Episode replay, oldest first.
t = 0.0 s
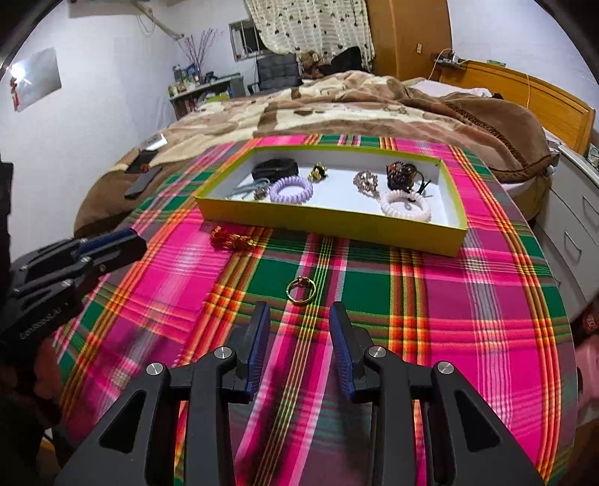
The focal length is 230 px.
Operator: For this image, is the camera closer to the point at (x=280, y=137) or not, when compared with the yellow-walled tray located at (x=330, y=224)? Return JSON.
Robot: {"result": false}
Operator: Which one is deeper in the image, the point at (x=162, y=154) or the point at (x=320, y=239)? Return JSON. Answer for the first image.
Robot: {"result": "point at (x=162, y=154)"}
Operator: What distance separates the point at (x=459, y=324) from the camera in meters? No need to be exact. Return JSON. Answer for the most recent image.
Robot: {"result_m": 0.13}
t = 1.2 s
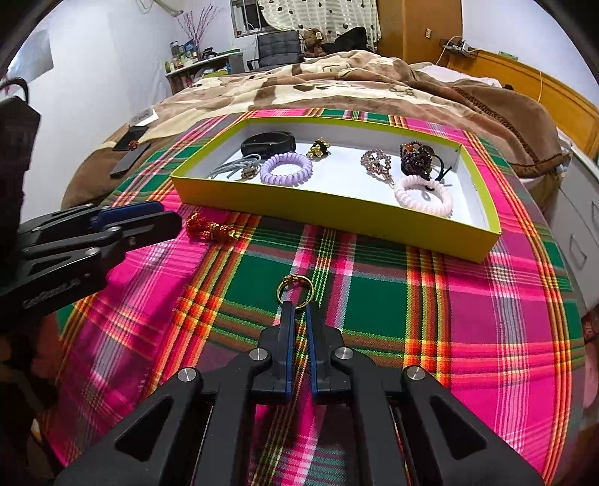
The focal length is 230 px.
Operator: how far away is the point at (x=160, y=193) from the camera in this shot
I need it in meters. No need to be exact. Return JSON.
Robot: {"result_m": 0.23}
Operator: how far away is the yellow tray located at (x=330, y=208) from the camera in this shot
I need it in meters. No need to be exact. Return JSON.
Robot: {"result_m": 0.15}
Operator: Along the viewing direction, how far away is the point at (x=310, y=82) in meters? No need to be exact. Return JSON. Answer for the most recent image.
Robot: {"result_m": 0.75}
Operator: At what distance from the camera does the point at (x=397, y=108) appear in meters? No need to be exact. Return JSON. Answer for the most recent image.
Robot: {"result_m": 0.52}
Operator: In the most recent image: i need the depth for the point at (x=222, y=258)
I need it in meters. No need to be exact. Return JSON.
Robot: {"result_m": 0.16}
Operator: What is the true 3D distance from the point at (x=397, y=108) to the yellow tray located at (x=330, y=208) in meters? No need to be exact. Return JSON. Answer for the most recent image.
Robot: {"result_m": 0.59}
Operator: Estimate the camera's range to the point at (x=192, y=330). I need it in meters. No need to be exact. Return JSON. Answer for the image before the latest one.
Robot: {"result_m": 0.16}
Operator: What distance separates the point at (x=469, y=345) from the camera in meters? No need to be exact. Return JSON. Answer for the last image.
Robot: {"result_m": 0.10}
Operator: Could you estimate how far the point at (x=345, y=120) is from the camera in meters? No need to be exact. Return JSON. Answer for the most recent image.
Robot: {"result_m": 0.24}
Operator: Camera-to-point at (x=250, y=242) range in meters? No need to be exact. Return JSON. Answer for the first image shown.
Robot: {"result_m": 0.22}
